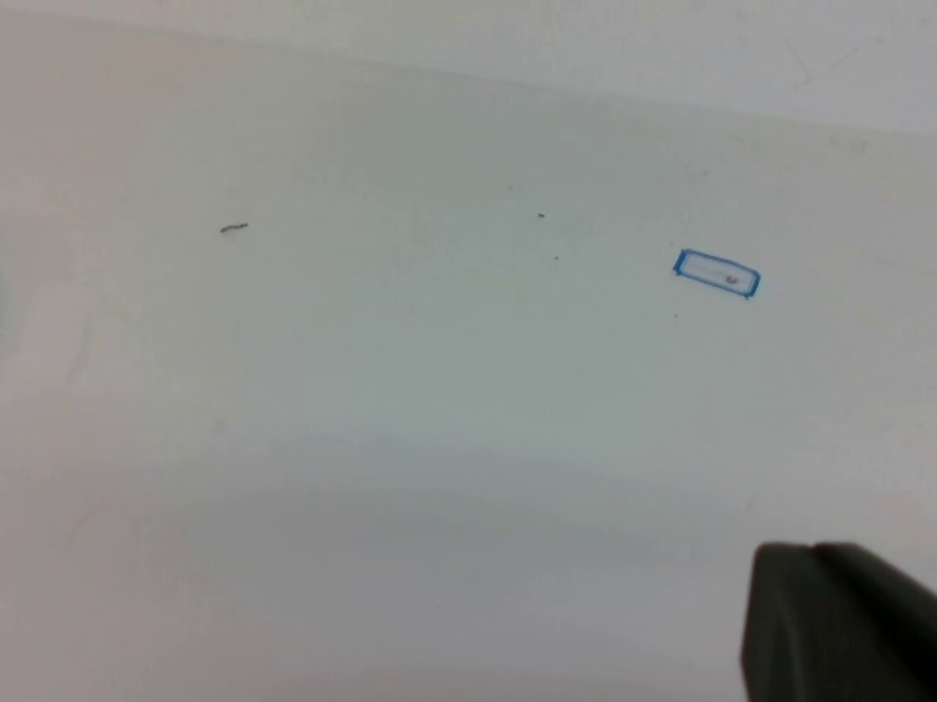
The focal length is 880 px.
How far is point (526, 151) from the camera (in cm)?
48.2
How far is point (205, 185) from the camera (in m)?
0.42
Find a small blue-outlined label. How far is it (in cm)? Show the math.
Location: (716, 274)
Edge pixels: (678, 258), (758, 286)
Size in the image = √((758 - 678)² + (286 - 258)²) = 85 px
Physical size ≈ 3.9 cm
Depth = focal length · physical size / size in the image = 880 · 3.9 / 85 = 40.4 cm
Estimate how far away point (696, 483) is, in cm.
32.7
